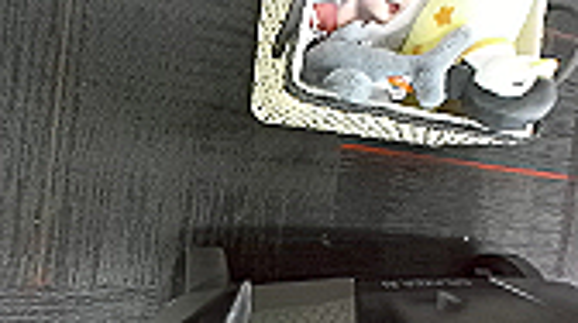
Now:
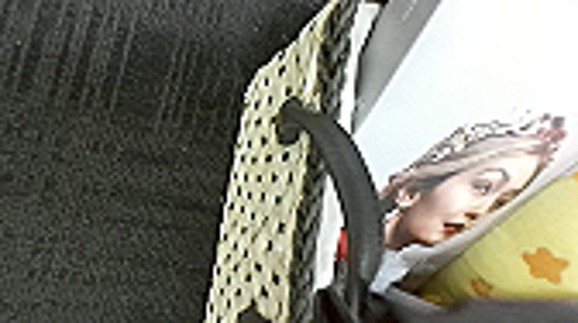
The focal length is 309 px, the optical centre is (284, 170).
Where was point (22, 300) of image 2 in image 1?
[154, 81]
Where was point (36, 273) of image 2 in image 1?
[159, 65]
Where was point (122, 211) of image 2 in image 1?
[201, 30]
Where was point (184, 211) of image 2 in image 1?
[237, 31]
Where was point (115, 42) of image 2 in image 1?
out of view
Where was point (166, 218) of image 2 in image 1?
[227, 36]
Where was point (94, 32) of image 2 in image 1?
out of view
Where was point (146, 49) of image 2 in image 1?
out of view
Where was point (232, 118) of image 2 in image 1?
out of view
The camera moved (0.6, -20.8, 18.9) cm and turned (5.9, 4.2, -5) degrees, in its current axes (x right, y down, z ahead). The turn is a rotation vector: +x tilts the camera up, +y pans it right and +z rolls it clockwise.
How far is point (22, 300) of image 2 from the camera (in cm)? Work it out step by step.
Match in image 1: (154, 81)
Lens distortion: small
Corrected for the turn = (154, 81) rotated by (-5.9, -4.2, 5) degrees = (137, 100)
Shift in y = 100 − 300 = -200 px
Pixels from centre = 100 − 170 = -70 px
Depth = (focal length × move down − pixels from centre × move ahead) / shift = (309 × (-20.8) − (-70) × 18.9) / (-200) = (-6427.2 − (-1323)) / (-200) = -5104.2 / (-200) = 25.5 cm
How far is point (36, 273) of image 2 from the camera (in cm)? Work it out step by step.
Match in image 1: (159, 65)
Lens distortion: small
Corrected for the turn = (159, 65) rotated by (-5.9, -4.2, 5) degrees = (145, 85)
Shift in y = 85 − 273 = -188 px
Pixels from centre = 85 − 170 = -85 px
Depth = (focal length × move down − pixels from centre × move ahead) / shift = (309 × (-20.8) − (-85) × 18.9) / (-188) = (-6427.2 − (-1606.5)) / (-188) = -4820.7 / (-188) = 25.6 cm
